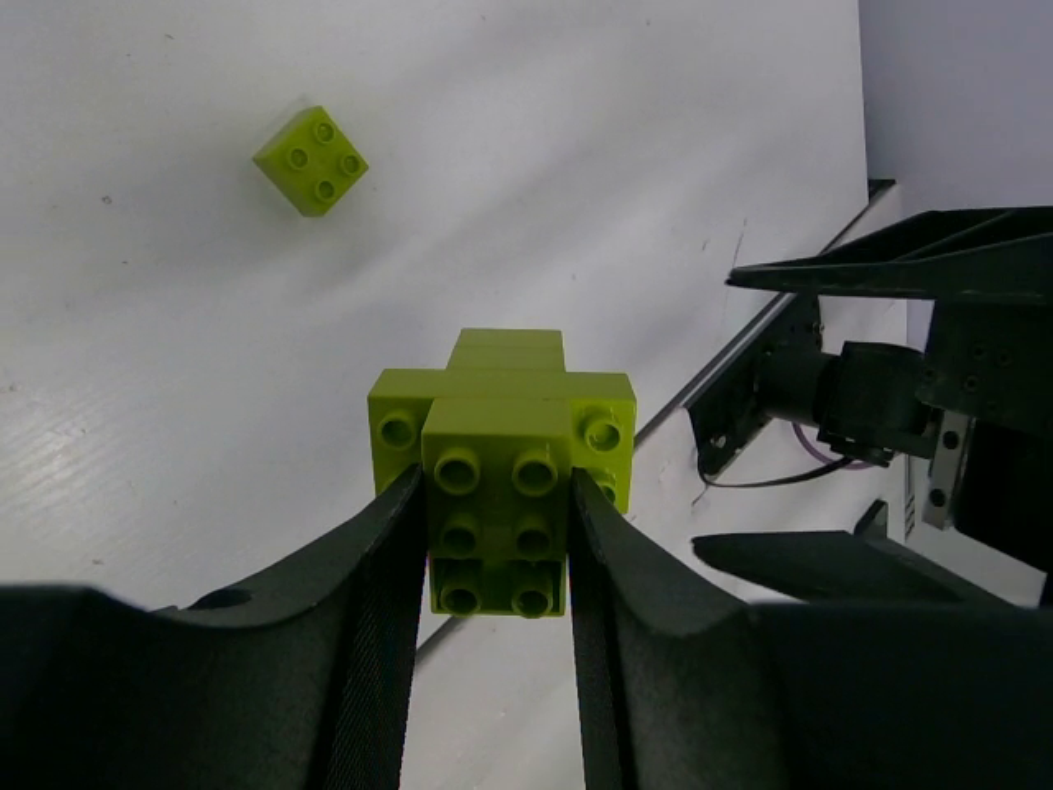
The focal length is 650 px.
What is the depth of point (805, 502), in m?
0.71
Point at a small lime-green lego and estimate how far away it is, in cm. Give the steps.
Pixel: (308, 160)
Opposite edges: (281, 190), (342, 135)
Apparent size = √((342 - 281)² + (190 - 135)²) = 82 px
Real size ≈ 3.4 cm
Depth = focal length · real size / apparent size = 650 · 3.4 / 82 = 27.0 cm
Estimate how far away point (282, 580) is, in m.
0.08
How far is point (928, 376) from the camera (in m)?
0.20
